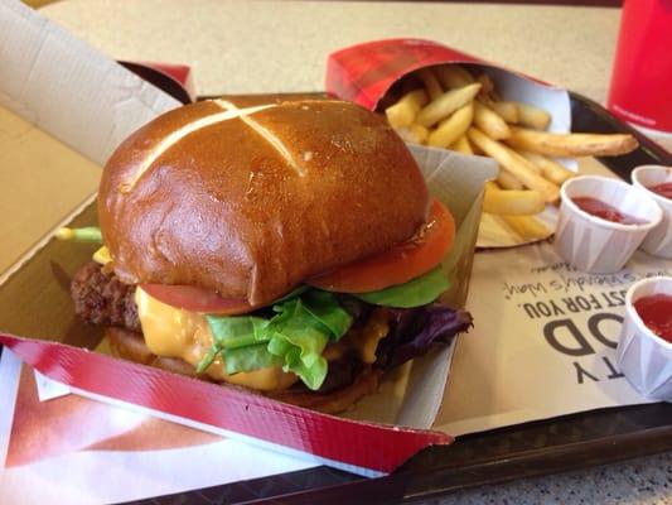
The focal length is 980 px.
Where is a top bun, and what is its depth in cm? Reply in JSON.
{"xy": [257, 196], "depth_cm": 28.9}
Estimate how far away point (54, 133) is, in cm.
38.9
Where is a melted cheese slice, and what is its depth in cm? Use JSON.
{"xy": [196, 344], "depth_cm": 31.0}
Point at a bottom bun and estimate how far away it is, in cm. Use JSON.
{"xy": [291, 395], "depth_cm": 31.0}
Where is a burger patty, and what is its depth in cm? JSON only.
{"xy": [124, 314], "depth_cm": 33.0}
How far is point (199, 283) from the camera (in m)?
0.295
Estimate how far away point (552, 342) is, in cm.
34.7
